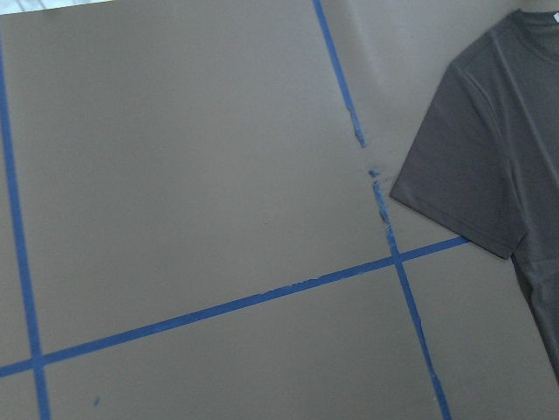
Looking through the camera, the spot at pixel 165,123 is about forty-eight centimetres away.
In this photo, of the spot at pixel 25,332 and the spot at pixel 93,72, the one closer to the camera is the spot at pixel 25,332.
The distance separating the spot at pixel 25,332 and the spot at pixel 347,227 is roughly thirty-seven centimetres.
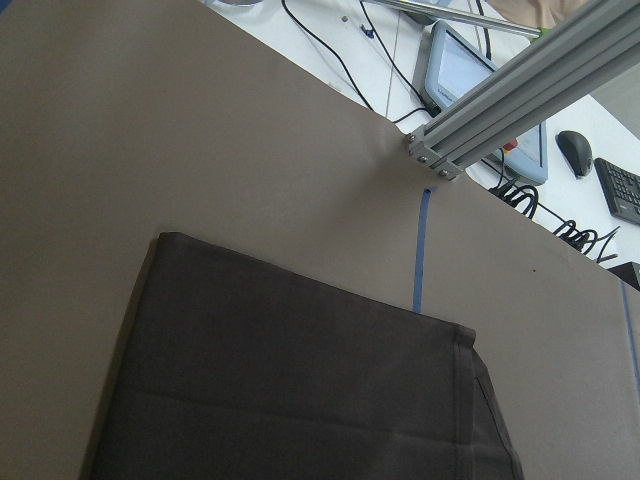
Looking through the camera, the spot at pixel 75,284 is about twenty-eight centimetres away.
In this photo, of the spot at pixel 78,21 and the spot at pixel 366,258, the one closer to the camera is the spot at pixel 78,21.
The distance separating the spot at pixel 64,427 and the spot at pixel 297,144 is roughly twenty-nine centimetres.
